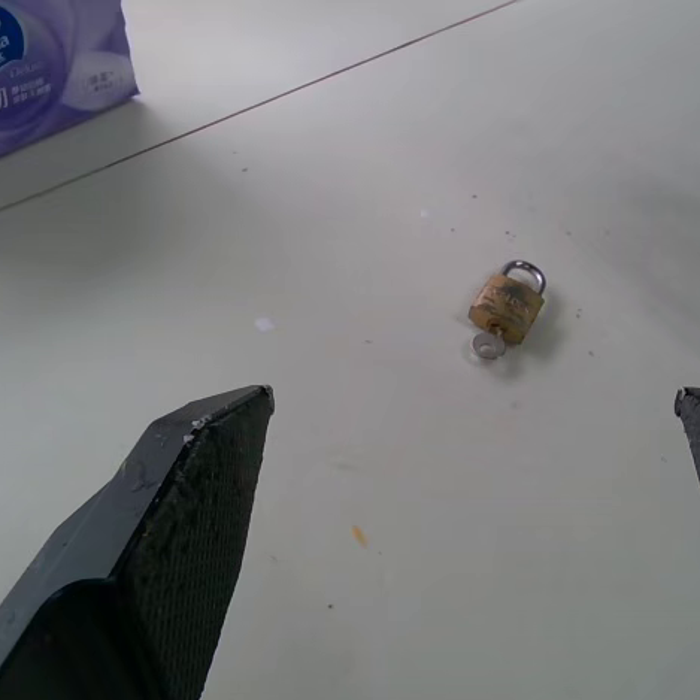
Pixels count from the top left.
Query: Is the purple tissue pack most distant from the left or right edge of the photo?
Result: right
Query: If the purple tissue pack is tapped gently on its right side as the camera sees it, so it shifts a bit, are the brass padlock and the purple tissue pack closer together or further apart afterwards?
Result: further apart
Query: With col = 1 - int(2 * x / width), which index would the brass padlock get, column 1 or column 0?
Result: column 0
